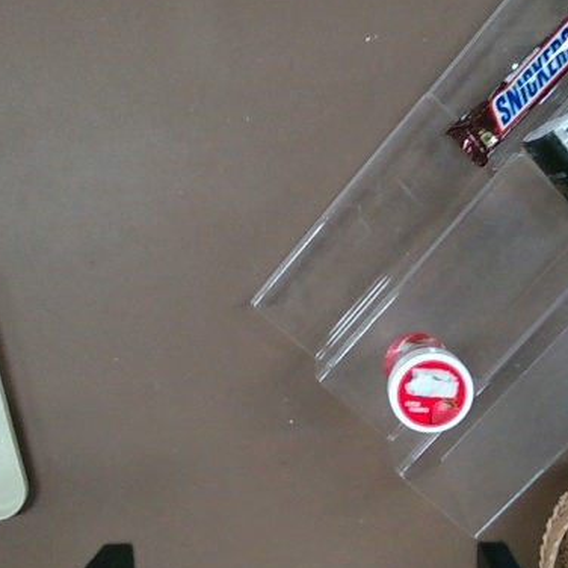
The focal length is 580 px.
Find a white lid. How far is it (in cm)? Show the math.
Location: (431, 384)
Edges: (400, 361), (460, 421)
Size in the image = √((460 - 400)² + (421 - 361)²) = 85 px
Real size ≈ 5.6 cm
Distance from the camera = focal length · real size / size in the image = 580 · 5.6 / 85 = 38.2 cm
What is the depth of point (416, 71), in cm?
49.8
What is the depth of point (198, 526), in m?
0.583
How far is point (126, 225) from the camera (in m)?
0.524
